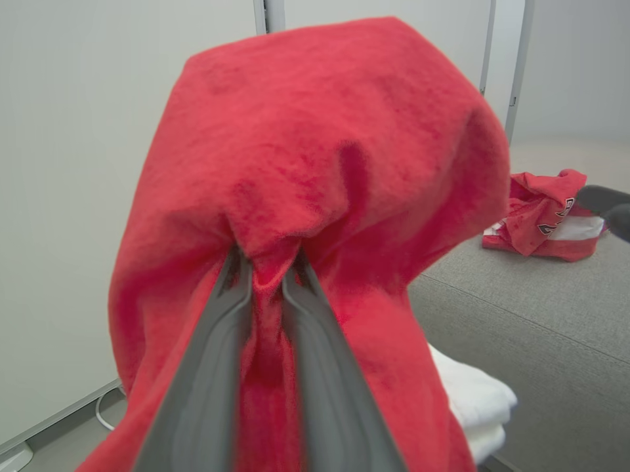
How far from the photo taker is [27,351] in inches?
20.26

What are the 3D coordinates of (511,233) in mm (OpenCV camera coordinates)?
(264, -5, 465)

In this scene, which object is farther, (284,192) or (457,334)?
(457,334)

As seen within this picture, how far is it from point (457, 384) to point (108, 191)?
2.000 feet

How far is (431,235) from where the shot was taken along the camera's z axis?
126 mm

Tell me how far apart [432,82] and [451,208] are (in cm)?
4.5

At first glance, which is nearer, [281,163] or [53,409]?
[281,163]

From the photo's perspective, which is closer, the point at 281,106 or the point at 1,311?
the point at 281,106

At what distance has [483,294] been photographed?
1.493 ft

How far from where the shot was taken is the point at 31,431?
1.826 ft

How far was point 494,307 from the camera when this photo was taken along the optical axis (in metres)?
0.441

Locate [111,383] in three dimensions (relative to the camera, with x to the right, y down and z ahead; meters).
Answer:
(-0.439, 0.323, 0.652)

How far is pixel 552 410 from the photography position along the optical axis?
1.295 ft

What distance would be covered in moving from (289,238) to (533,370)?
44.1 cm

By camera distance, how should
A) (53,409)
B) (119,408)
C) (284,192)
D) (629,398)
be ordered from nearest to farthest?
(284,192) < (629,398) < (53,409) < (119,408)

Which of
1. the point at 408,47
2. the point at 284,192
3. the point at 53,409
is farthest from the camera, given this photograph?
the point at 53,409

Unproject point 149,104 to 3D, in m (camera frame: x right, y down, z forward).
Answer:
(-0.298, -0.239, 0.542)

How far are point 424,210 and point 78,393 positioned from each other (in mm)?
792

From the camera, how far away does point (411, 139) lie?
102 mm

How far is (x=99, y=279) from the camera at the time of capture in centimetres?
57.1

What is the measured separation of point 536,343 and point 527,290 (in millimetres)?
68

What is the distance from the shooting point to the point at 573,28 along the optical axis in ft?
3.648

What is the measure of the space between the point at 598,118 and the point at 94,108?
1506 mm
